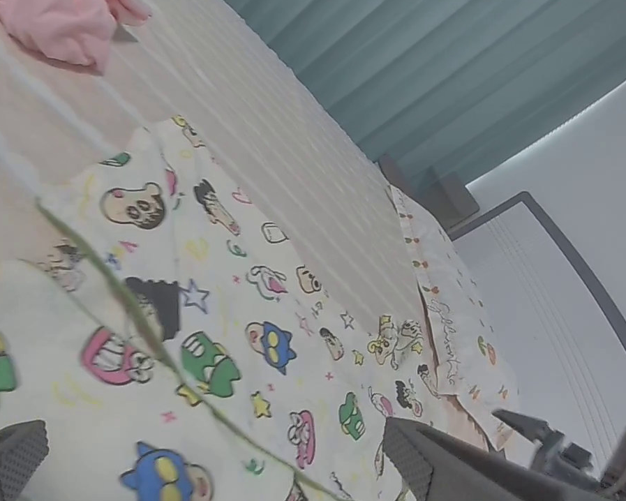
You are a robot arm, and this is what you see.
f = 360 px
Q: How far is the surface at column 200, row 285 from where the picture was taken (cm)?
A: Approx. 27 cm
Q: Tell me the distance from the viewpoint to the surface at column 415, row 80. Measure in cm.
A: Approx. 148 cm
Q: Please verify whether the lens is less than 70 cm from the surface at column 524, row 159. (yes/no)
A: No
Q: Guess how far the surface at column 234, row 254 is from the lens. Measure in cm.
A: Approx. 32 cm
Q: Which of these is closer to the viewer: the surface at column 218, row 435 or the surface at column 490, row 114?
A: The surface at column 218, row 435
